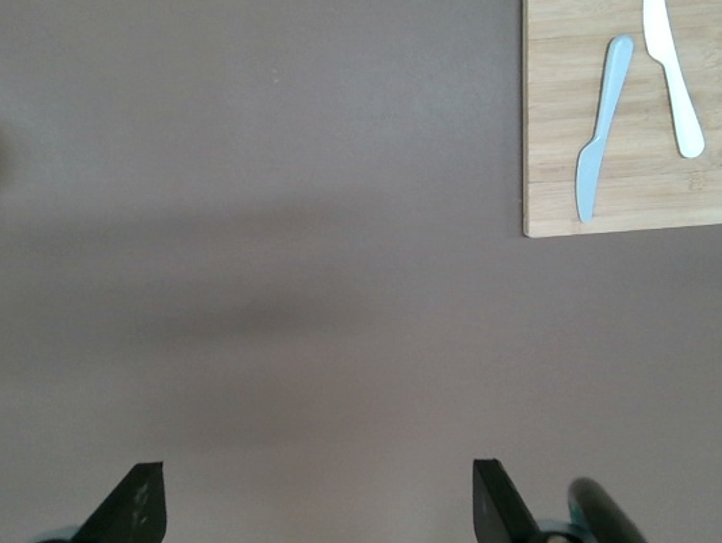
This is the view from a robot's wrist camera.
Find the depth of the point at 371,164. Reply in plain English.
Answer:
The camera sees the point at 371,164 at a depth of 0.523 m.
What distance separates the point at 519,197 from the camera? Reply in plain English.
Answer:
The z-distance from the camera to the point at 519,197 is 0.532 m.
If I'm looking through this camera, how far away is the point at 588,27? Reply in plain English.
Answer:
The point at 588,27 has a depth from the camera of 0.491 m.
